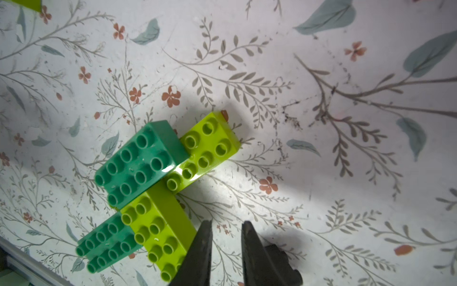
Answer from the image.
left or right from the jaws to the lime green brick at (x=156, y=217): left
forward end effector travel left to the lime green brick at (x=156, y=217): 0.014 metres
